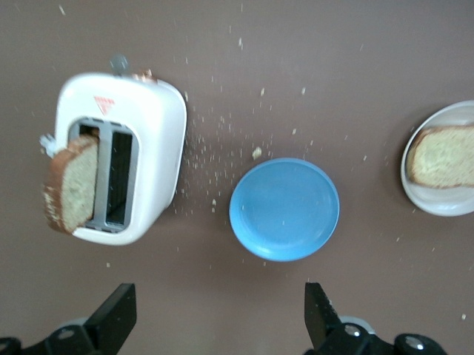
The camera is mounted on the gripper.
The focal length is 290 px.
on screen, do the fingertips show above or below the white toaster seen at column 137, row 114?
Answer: below
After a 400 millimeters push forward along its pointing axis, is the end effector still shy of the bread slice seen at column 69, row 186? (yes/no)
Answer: no
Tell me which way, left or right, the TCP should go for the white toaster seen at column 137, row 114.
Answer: left
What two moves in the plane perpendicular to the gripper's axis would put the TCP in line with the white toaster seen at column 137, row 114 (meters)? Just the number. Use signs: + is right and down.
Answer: [-0.111, -0.125]
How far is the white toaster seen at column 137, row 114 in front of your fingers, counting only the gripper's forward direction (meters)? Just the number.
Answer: 0.186
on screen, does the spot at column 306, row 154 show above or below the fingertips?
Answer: above
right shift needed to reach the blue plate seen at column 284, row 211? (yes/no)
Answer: yes
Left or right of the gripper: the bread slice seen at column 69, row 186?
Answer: left
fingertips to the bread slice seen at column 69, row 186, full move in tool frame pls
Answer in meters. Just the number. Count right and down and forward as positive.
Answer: [-0.176, -0.042, 0.152]
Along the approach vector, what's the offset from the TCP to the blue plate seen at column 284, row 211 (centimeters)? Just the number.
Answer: 37.3
